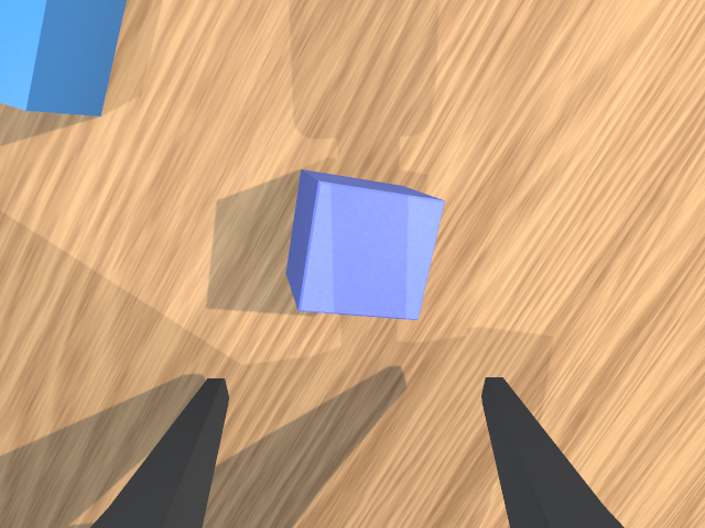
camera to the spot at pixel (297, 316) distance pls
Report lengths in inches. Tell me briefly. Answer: About 5 inches from the camera.
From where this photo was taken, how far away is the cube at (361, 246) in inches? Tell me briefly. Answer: Close to 4 inches.
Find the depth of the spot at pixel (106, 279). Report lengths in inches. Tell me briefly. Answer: Maybe 4 inches.
